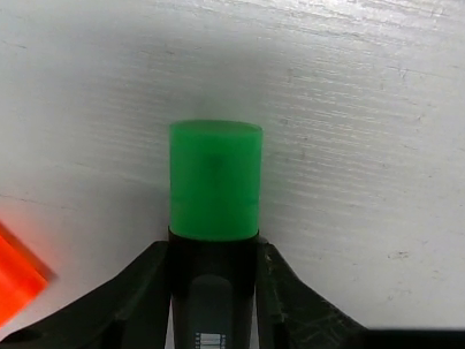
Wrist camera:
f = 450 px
**Question:** How wide is the green-capped marker at (216,154), so I know how far to open the claw?
**Answer:** 0.025m

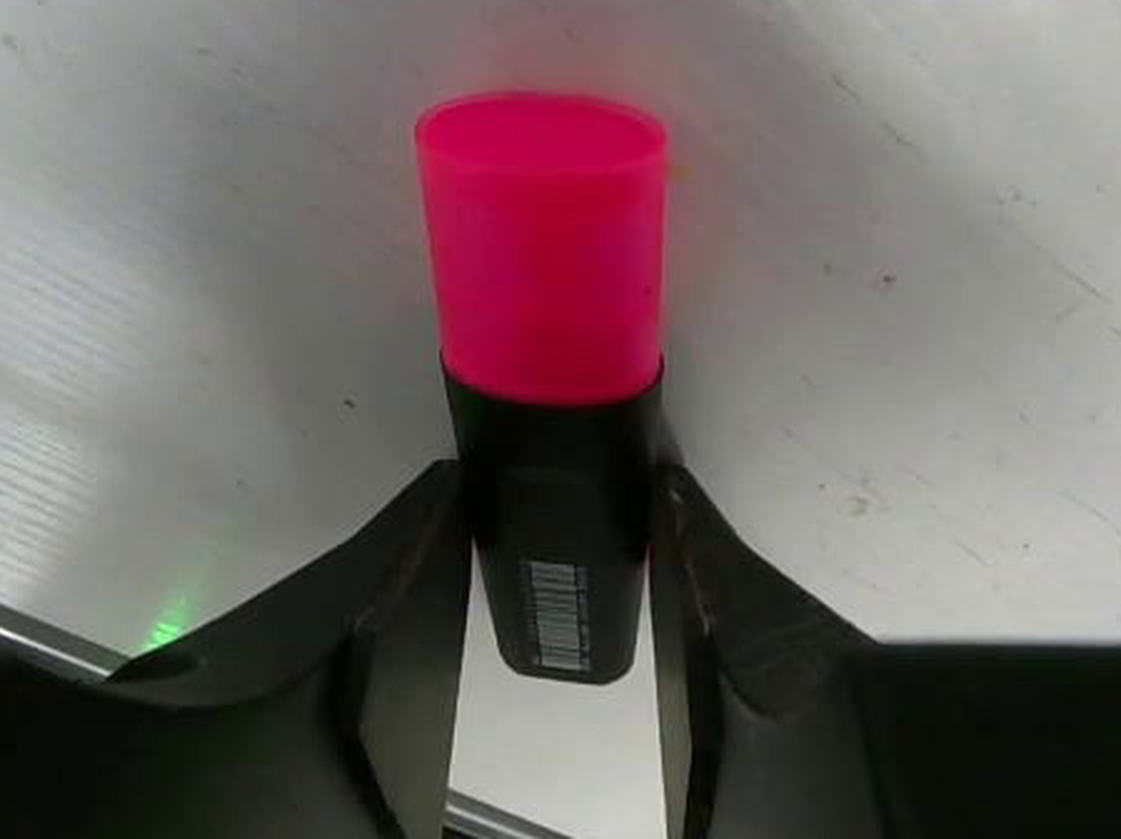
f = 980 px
**Question:** How wide is the red cap, so I know how far to open the claw?
**Answer:** 0.025m

